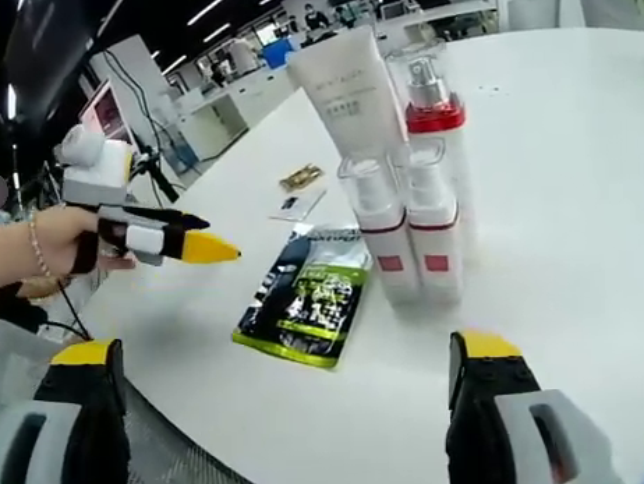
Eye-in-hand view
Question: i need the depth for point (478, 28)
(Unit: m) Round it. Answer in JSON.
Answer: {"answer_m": 2.25}

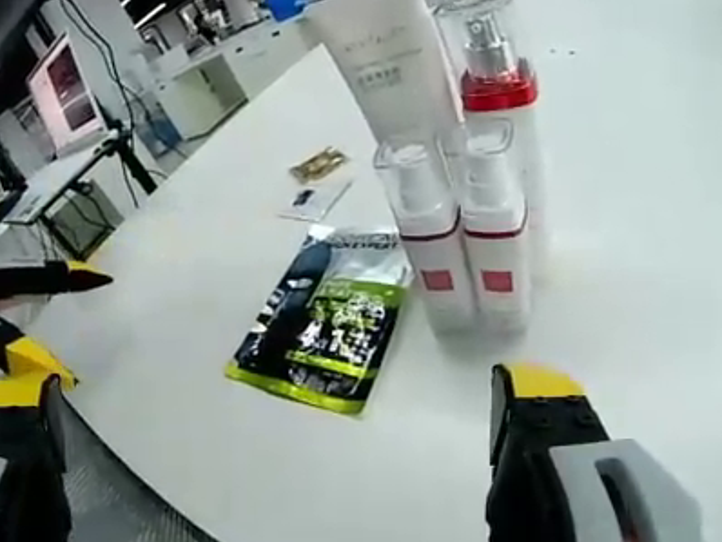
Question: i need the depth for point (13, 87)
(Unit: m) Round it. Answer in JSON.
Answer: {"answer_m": 2.76}

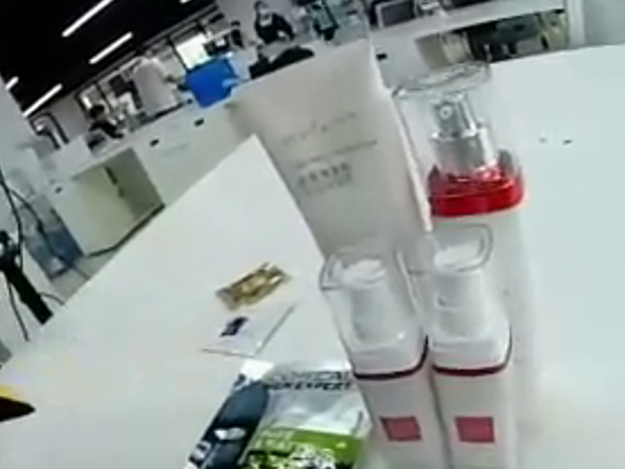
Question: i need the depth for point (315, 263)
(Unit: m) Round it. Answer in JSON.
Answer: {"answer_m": 0.46}

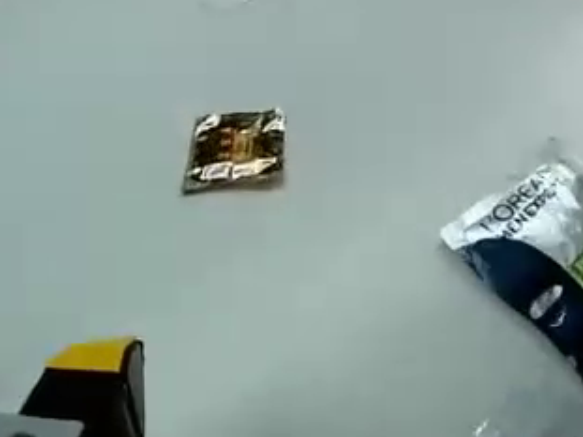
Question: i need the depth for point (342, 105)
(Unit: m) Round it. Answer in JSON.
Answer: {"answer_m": 0.26}

